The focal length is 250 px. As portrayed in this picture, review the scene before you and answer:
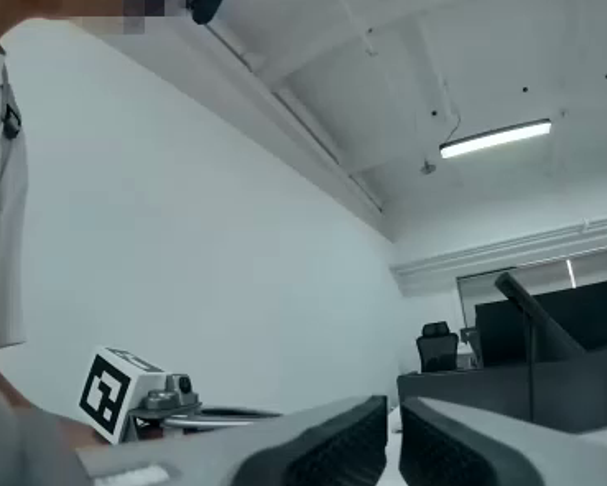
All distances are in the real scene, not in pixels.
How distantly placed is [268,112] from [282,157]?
45.9cm

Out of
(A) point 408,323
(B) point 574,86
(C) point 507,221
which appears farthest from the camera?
(A) point 408,323

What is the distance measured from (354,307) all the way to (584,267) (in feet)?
11.334

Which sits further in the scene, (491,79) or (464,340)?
(464,340)

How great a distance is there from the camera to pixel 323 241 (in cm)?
227.9

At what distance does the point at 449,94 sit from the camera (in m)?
2.143

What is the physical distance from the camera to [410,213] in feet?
12.371

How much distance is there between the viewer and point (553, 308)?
1.813ft

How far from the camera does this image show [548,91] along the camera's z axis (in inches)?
68.66

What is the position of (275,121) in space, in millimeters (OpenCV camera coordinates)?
(-322, -1214, 2515)

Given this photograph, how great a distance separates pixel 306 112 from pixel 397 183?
1749mm

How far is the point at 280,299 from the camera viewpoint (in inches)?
66.09

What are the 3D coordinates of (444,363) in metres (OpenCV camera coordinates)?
(1.581, 1.404, 2.338)

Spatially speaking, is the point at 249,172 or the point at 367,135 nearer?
the point at 249,172

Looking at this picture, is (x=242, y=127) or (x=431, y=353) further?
(x=431, y=353)

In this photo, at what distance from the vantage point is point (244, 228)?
161.4 centimetres

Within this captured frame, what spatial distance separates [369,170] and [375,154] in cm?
52.1

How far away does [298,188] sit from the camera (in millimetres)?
2203

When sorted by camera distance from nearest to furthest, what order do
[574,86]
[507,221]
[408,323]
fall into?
[574,86] < [507,221] < [408,323]

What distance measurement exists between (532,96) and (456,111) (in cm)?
99.2

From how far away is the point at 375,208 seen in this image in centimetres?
394.8

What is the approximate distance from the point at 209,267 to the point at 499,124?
341.7 cm

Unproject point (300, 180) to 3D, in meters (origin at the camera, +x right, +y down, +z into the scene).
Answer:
(-0.040, -0.550, 2.254)
